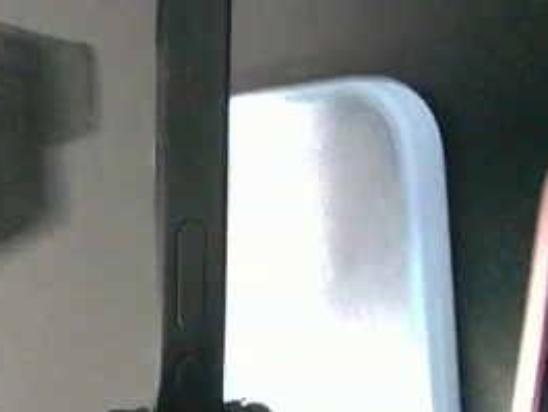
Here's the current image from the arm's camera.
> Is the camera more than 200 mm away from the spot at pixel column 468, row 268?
no
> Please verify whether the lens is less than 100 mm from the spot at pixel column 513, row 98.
no
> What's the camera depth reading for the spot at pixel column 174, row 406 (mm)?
86 mm
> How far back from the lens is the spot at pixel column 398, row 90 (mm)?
152 mm
